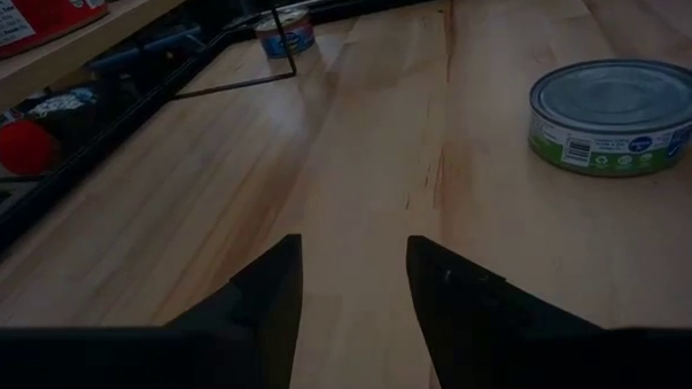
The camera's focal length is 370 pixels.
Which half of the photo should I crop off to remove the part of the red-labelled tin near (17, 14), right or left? left
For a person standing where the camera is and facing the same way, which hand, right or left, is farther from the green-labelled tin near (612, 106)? left
